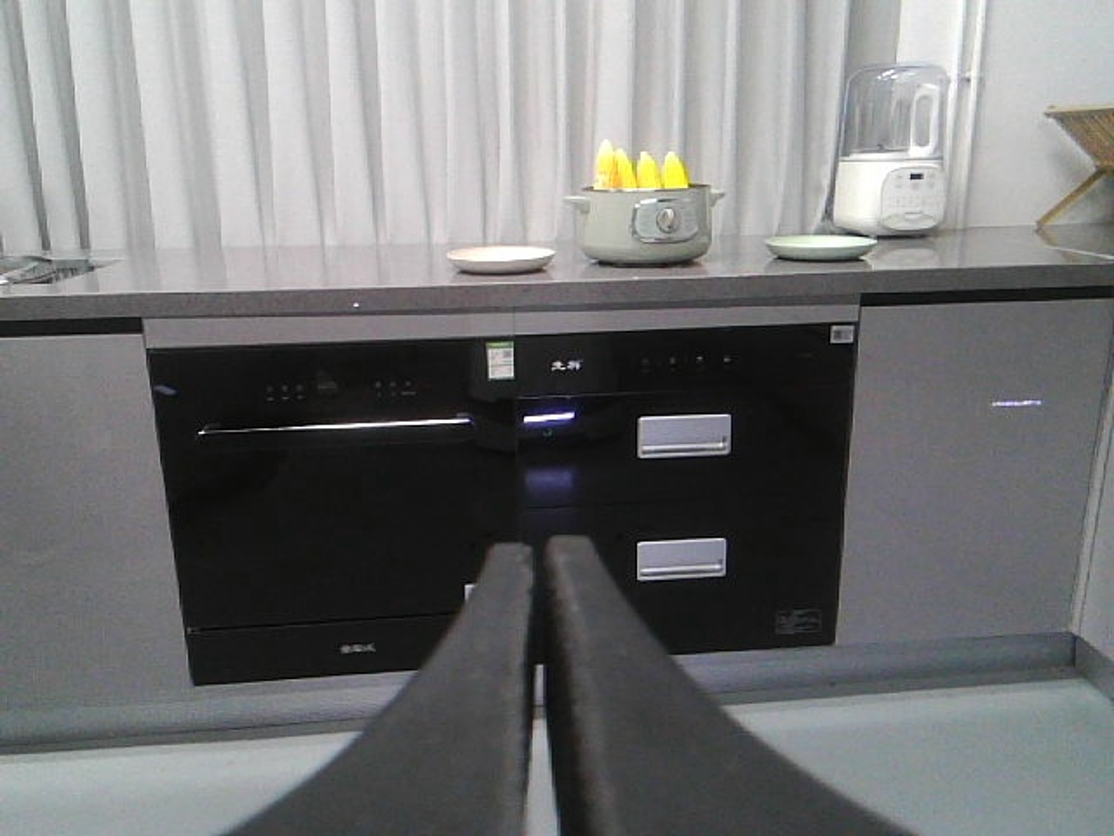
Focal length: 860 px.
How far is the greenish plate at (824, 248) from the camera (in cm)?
148.0
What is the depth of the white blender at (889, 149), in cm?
184.7
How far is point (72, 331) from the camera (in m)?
1.366
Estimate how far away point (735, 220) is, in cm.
204.9
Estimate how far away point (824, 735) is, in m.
1.599
